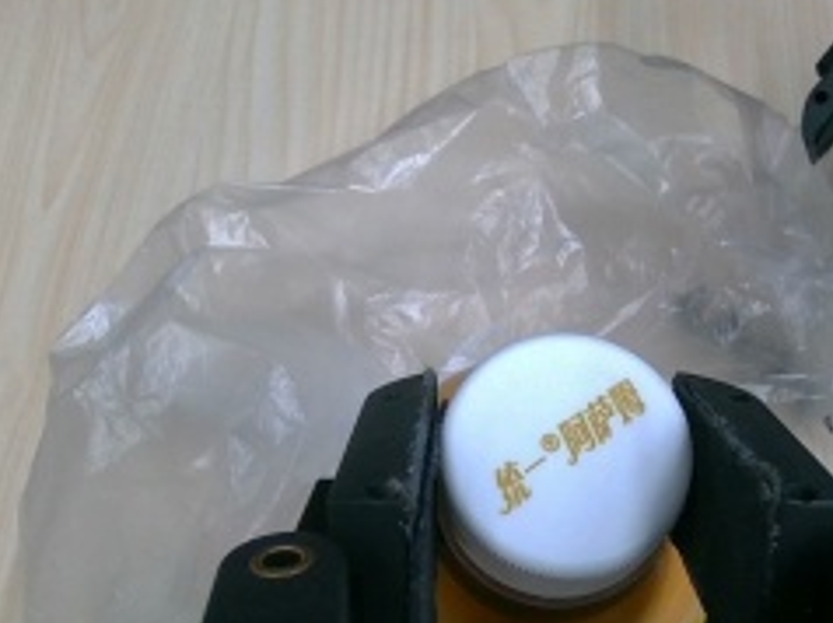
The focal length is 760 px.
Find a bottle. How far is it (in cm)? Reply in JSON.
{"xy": [568, 607], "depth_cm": 9.2}
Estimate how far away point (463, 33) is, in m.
0.319
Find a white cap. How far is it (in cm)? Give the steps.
Position in the image: (565, 421)
Endpoints: (567, 337), (567, 603)
Size in pixels = 603 - 337 = 266 px
Actual size: about 3.2 cm
Distance = focal length * actual size / size in pixels = 760 * 3.2 / 266 = 9.1 cm
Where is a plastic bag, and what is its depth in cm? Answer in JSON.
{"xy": [596, 197], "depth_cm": 24.0}
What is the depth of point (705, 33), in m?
0.323
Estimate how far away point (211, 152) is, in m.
0.296
